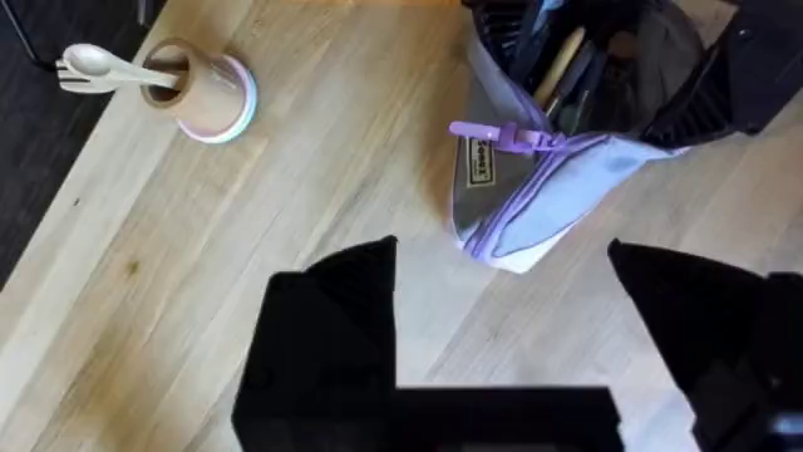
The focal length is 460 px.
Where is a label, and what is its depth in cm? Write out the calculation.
Pixel: (481, 168)
Endpoints: (481, 141), (481, 186)
Size in pixels = 186 - 141 = 45 px
True size ≈ 3.0 cm
Distance = focal length · true size / size in pixels = 460 · 3.0 / 45 = 30.7 cm
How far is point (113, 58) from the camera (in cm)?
34.4
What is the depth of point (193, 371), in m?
0.415
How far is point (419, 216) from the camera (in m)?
0.370
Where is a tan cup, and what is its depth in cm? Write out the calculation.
Pixel: (205, 102)
Endpoints: (174, 117), (209, 57)
Size in pixels = √((209 - 174)² + (117 - 57)²) = 69 px
True size ≈ 5.5 cm
Distance = focal length · true size / size in pixels = 460 · 5.5 / 69 = 36.7 cm
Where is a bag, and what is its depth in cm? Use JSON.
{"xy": [536, 175], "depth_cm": 28.4}
